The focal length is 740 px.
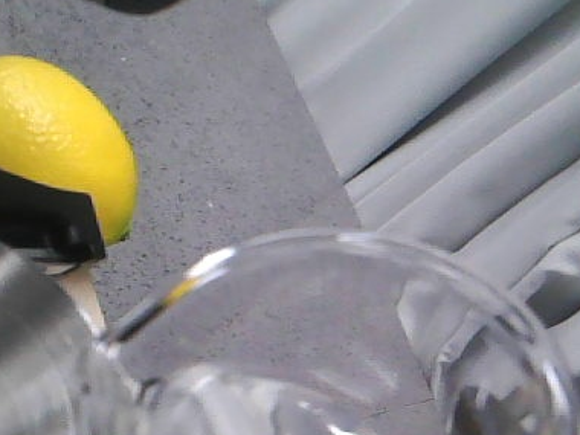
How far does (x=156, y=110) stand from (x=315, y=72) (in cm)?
23.4

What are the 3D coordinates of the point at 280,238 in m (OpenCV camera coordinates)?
(-0.001, 0.003, 0.092)

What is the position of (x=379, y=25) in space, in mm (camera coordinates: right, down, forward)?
(78, -167, 654)

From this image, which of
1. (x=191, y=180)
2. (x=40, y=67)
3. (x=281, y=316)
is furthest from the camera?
(x=191, y=180)

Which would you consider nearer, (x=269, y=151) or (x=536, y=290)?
(x=536, y=290)

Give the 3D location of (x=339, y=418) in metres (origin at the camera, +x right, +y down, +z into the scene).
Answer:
(0.008, 0.031, 0.112)

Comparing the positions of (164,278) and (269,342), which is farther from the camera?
(164,278)

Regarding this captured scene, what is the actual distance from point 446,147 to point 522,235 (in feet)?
0.321

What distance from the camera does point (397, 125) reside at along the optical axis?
2.079ft

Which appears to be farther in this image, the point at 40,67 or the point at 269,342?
the point at 40,67

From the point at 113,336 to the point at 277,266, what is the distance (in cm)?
2.1

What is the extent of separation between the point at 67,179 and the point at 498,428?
222 mm

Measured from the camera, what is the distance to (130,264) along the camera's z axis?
393 mm

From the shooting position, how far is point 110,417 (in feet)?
0.293

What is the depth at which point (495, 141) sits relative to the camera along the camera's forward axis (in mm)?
558

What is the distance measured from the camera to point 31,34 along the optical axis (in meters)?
0.440

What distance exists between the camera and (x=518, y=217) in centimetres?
55.2

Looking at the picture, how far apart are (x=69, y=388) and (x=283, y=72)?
0.593 meters

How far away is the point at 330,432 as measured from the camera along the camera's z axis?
0.370 ft

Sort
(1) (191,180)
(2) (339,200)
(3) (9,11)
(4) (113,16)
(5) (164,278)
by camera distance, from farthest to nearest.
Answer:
(2) (339,200) > (4) (113,16) > (1) (191,180) > (3) (9,11) > (5) (164,278)

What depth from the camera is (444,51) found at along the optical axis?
60.6cm

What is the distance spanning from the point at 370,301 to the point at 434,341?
0.011m

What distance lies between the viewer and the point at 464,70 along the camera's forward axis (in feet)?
1.980
